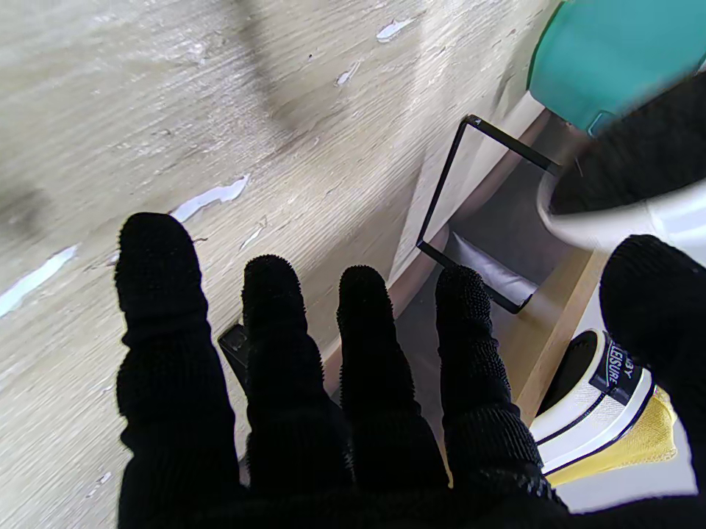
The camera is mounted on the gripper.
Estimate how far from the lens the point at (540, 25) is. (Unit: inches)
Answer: The camera is 15.6 in from the point at (540, 25).
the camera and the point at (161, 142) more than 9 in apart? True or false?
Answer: false
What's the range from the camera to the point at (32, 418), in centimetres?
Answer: About 14.5 cm from the camera.
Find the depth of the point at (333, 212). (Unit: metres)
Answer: Around 0.255 m.
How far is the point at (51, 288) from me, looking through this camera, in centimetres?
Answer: It's 12.0 cm away.
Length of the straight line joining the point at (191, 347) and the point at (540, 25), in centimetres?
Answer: 46.6 cm
